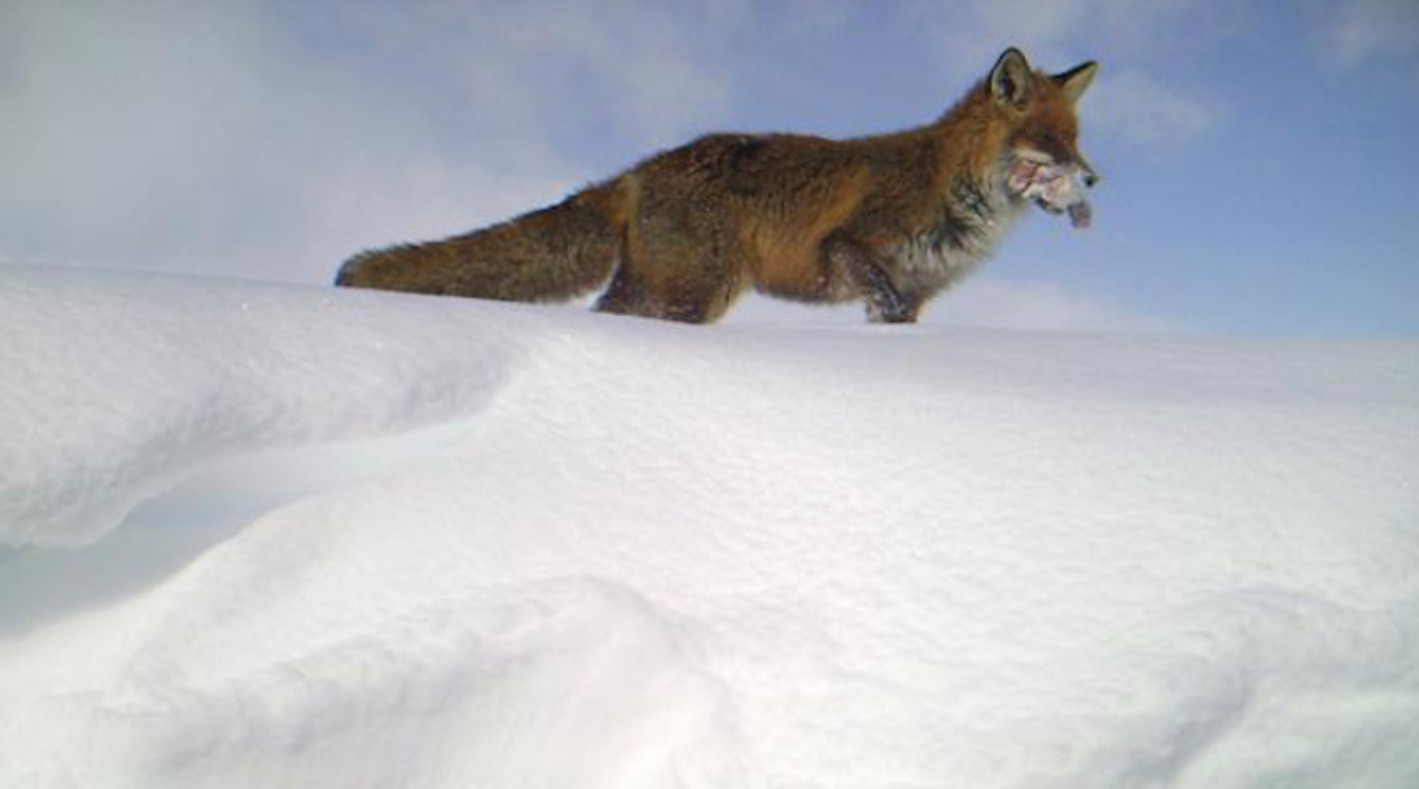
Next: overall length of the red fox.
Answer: 0.97 meters
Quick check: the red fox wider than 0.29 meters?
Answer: No
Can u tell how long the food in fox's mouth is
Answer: 0.12 meters
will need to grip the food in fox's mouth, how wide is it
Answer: 0.06 meters
